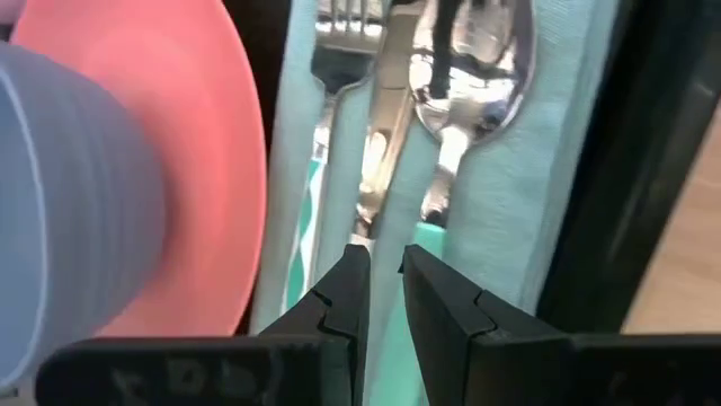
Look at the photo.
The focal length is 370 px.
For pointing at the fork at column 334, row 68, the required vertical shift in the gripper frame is up.
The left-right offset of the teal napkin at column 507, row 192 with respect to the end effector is 35 mm to the right.
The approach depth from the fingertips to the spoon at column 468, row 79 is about 24 mm.
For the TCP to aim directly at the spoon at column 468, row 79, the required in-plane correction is 23 mm to the right and 51 mm up.
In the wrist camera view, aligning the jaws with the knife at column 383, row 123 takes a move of 2 mm to the left and 36 mm up.
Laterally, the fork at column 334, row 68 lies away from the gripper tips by 20 mm to the left.
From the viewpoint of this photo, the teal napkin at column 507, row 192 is 113 mm away.
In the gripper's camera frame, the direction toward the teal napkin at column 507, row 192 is up.
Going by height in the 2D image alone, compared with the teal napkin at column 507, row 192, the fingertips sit lower.
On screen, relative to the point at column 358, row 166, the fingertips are lower.
